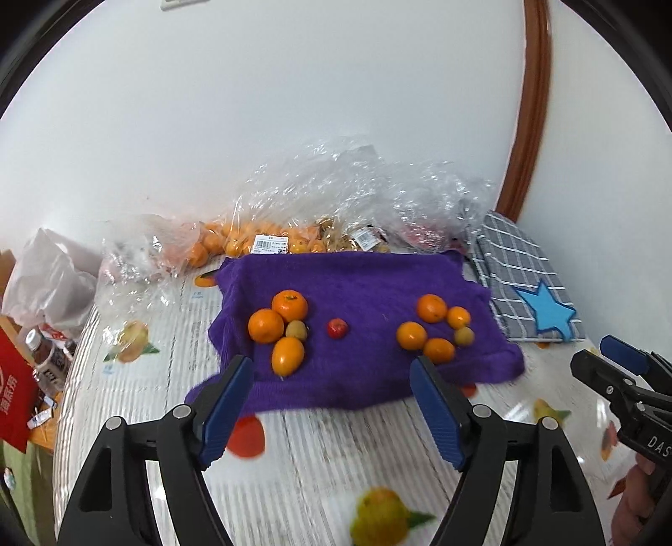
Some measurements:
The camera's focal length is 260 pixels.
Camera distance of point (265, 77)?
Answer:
31.5cm
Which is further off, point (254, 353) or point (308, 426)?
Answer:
point (254, 353)
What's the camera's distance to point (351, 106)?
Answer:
38.8cm
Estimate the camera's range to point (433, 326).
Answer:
32.4cm
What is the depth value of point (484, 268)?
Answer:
40.3cm
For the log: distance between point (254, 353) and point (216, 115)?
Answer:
39.1cm
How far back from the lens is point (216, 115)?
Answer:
33.5cm
